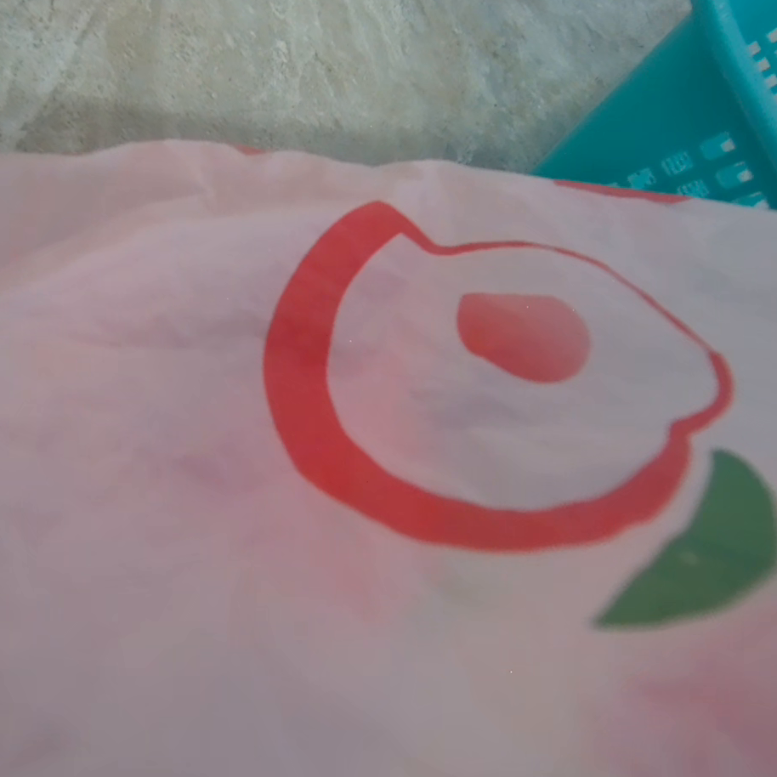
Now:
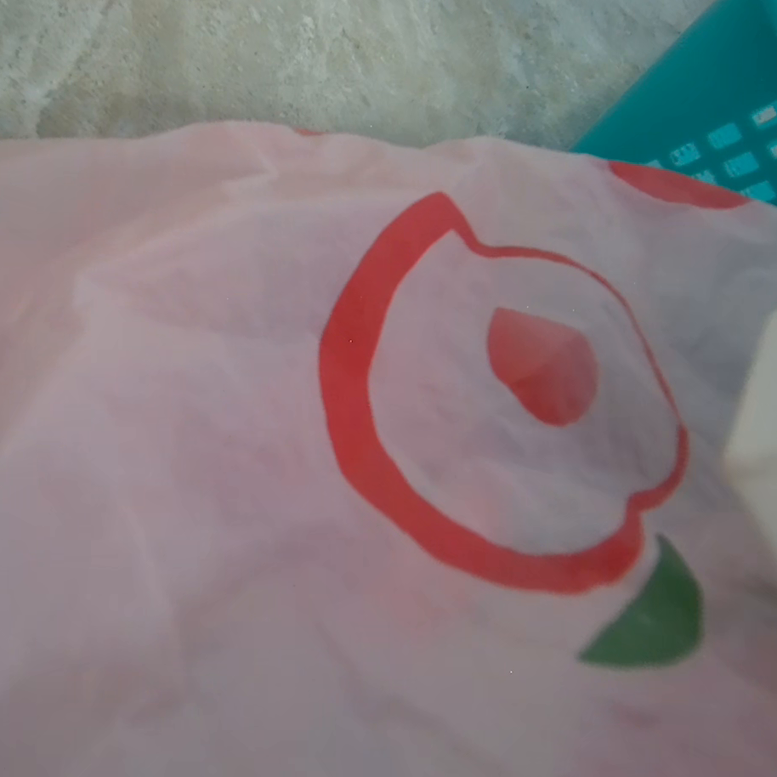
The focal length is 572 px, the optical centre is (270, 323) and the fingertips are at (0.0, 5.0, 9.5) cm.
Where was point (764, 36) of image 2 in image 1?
[710, 73]
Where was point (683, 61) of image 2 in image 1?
[639, 91]
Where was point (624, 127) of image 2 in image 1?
[586, 150]
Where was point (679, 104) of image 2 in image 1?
[636, 131]
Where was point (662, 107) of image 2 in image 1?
[621, 133]
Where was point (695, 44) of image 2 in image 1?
[650, 76]
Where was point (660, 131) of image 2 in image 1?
[619, 156]
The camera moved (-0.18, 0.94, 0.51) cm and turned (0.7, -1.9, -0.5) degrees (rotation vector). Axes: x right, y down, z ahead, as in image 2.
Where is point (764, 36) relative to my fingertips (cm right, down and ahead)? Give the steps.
Same point in image 1: (710, 73)
Lens distortion: small
Corrected for the turn = (710, 73) rotated by (-0.7, 1.9, 0.5) degrees = (741, 79)
Parallax in y = 79 - 36 = 43 px
Pixels from centre = 79 - 323 = -244 px
Depth = (focal length * move down - pixels from centre * move ahead) / parallax = (572 * 0.94 - (-244) * 0.51) / 43 = (537.68 - (-124.44)) / 43 = 662.12 / 43 = 15.4 cm
Right of the camera ≈ 13.4 cm
Down from the camera ≈ -7.3 cm
Offset = (right, down, depth) - fingertips = (13.4, -7.3, 15.4) - (0.0, 5.0, 9.5) = (13.4, -12.3, 5.9) cm
Would closing now pinch that exact spot? no
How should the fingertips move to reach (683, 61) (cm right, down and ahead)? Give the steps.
Same point in image 1: (639, 91)
Lens distortion: small
Corrected for the turn = (639, 91) rotated by (-0.7, 1.9, 0.5) degrees = (667, 97)
Parallax in y = 97 - 61 = 36 px
Pixels from centre = 97 - 323 = -226 px
Depth = (focal length * move down - pixels from centre * move ahead) / parallax = (572 * 0.94 - (-226) * 0.51) / 36 = (537.68 - (-115.26)) / 36 = 652.94 / 36 = 18.1 cm
Right of the camera ≈ 13.1 cm
Down from the camera ≈ -7.8 cm
Offset = (right, down, depth) - fingertips = (13.1, -7.8, 18.1) - (0.0, 5.0, 9.5) = (13.1, -12.8, 8.6) cm
Would closing now pinch that exact spot? no
